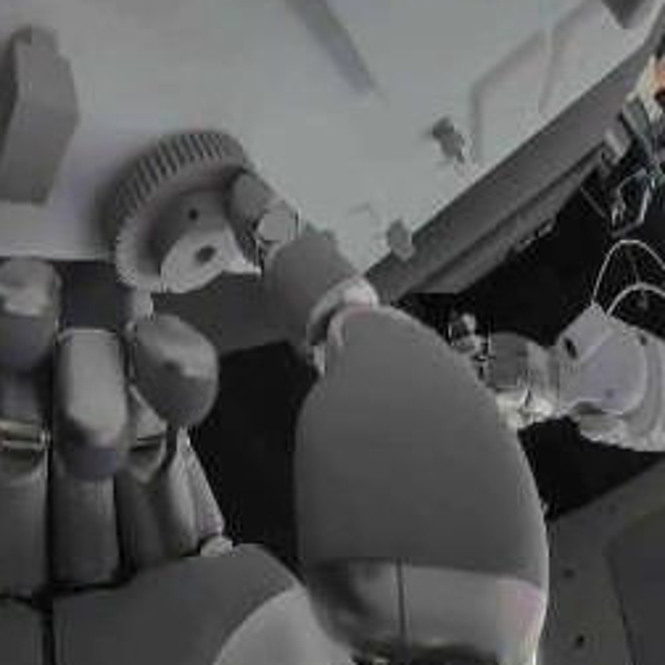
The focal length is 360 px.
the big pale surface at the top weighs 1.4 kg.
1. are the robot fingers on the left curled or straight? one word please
curled
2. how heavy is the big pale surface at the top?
it weighs 1.4 kg.
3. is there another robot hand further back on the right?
yes, there is
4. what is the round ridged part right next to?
it's right next to the tip of the robot hand's thumb.
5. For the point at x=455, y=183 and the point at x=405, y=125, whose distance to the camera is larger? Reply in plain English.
The point at x=455, y=183.
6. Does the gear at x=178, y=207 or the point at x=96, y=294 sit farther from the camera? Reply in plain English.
The point at x=96, y=294 is the more distant one.
